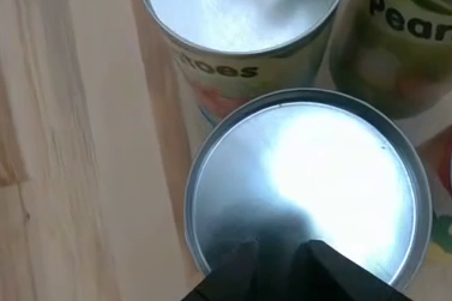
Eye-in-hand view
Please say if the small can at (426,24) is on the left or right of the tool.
right
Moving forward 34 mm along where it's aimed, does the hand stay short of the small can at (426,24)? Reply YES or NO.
YES
